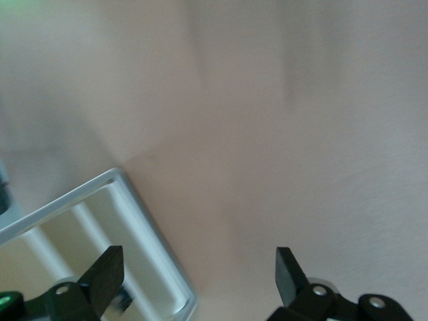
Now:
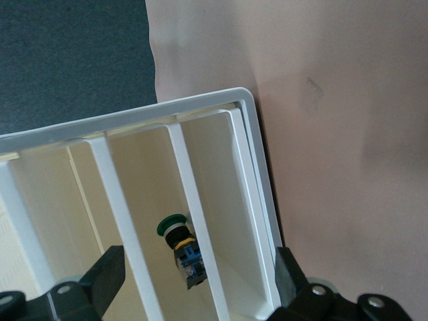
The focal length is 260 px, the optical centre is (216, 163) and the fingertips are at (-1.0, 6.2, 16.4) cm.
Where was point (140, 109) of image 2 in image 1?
[53, 202]
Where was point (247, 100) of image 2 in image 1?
[121, 174]
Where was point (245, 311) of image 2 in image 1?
[167, 313]
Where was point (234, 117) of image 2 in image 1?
[115, 186]
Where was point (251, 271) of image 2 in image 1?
[163, 290]
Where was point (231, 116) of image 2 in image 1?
[112, 187]
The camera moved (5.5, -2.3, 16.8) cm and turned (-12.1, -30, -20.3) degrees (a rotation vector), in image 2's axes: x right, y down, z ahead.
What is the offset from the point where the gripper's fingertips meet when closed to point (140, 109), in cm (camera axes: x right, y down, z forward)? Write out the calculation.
In image 1: (53, 202)
Lens distortion: small
With the camera's turn undone = (53, 202) rotated by (12.1, 30, 20.3) degrees = (210, 117)
Disparity in x = 210 − 140 = 70 px
Pixels from centre = 210 − 216 = -6 px
Depth = (focal length × move right − pixels from centre × move ahead) ÷ disparity = (260 × 5.5 − (-6) × 16.8) ÷ 70 = (1430 − (-100.8)) ÷ 70 = 1530.8 ÷ 70 = 21.9 cm
Right of the camera = (x − centre x) × depth ÷ focal length = (140 − 216) × 21.9 ÷ 260 = -6.4 cm
Down from the camera = (y − centre y) × depth ÷ focal length = (109 − 163) × 21.9 ÷ 260 = -4.5 cm
Offset = (right, down, depth) − fingertips = (-6.4, -4.5, 21.9) − (-1.0, 6.2, 16.4) = (-5.4, -10.7, 5.5) cm
Between the fingers? no
